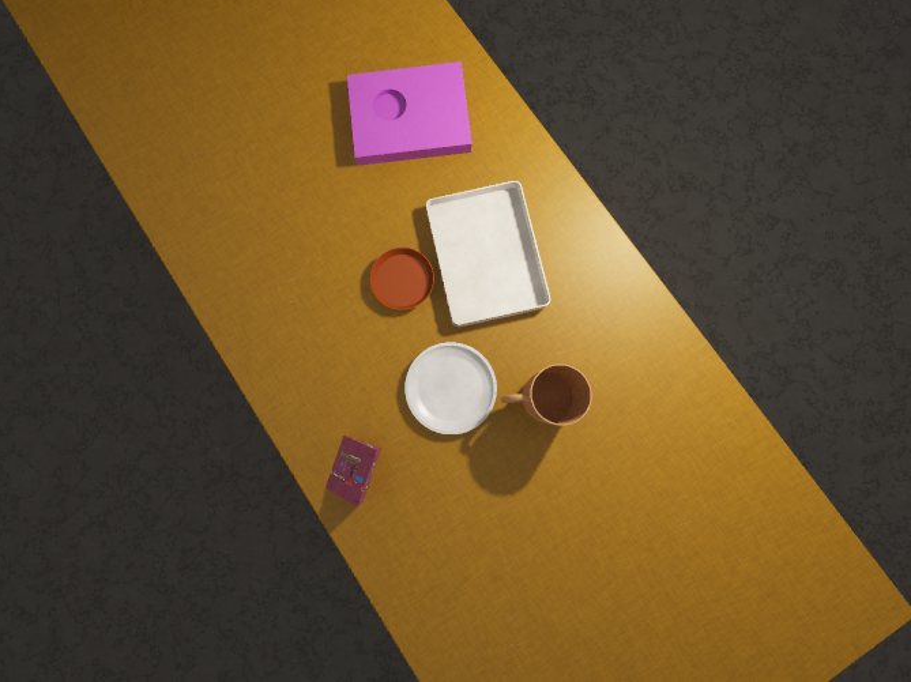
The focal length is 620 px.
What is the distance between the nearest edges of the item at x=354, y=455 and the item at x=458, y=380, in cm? about 6.9 cm
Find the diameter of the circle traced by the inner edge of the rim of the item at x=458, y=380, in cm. about 12.8 cm
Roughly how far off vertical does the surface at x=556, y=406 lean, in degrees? about 90°
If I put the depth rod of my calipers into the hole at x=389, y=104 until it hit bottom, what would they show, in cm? about 1.3 cm
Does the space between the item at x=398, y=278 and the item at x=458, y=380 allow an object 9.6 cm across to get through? no
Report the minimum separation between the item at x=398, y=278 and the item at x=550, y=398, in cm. about 18.6 cm
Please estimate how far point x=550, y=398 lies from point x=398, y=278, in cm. about 29.5 cm
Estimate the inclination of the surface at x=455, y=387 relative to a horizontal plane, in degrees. about 0°
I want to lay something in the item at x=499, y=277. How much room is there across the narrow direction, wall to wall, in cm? about 14.7 cm
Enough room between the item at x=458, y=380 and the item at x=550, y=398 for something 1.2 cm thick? yes
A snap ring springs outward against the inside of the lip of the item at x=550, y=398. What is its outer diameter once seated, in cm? about 7.8 cm
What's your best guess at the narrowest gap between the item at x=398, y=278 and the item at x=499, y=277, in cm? about 1.1 cm
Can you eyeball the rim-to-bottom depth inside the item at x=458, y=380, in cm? about 1.1 cm
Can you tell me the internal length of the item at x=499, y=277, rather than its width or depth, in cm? about 19.8 cm
